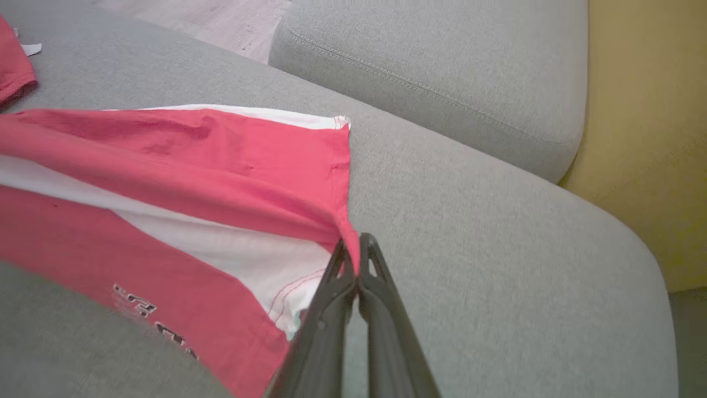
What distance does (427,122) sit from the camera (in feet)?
1.455

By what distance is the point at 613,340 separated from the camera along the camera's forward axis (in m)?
0.248

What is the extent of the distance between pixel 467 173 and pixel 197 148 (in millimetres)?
283

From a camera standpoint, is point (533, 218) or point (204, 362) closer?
point (204, 362)

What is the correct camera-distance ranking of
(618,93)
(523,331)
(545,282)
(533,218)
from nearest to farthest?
1. (523,331)
2. (545,282)
3. (533,218)
4. (618,93)

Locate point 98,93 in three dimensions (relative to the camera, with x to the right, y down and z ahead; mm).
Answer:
(-278, -140, 283)

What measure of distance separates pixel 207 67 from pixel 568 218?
463 mm

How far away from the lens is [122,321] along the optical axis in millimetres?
198

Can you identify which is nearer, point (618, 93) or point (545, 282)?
point (545, 282)

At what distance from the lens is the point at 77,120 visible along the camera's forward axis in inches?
9.61

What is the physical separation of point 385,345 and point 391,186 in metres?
0.227

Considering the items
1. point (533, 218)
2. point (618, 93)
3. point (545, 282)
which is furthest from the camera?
point (618, 93)

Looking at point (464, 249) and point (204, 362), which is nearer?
point (204, 362)

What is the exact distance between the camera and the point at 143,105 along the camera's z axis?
0.925 ft

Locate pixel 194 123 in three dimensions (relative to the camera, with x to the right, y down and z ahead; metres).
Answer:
(-0.155, -0.095, 0.263)

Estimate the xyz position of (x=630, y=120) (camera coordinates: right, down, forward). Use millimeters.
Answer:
(399, -145, 373)

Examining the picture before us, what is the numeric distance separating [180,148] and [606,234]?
0.472m

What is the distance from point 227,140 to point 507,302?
30.4cm

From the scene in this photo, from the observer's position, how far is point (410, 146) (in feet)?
1.026

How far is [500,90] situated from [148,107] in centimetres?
46.8

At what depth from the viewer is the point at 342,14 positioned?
43.9 centimetres

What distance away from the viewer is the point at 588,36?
58.6 centimetres

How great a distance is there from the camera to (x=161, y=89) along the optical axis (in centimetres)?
29.6
